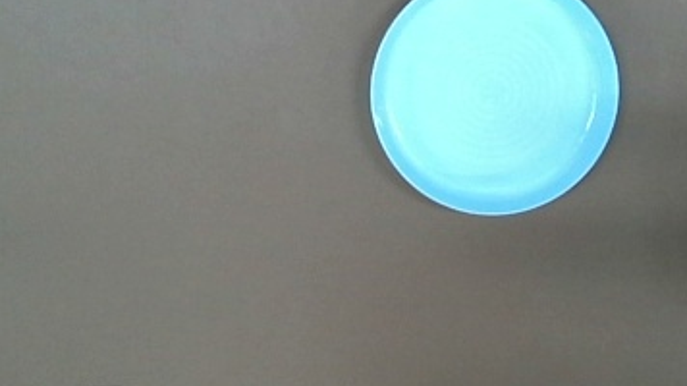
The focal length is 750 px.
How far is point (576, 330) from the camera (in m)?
0.60
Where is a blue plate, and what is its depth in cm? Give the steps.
Position in the image: (494, 70)
Edge pixels: (371, 91), (618, 91)
Apparent size = 618 - 371 = 247 px
Actual size ≈ 18.6 cm
Depth = focal length * actual size / apparent size = 750 * 18.6 / 247 = 56.5 cm
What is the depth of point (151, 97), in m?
0.59
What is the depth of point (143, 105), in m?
0.59
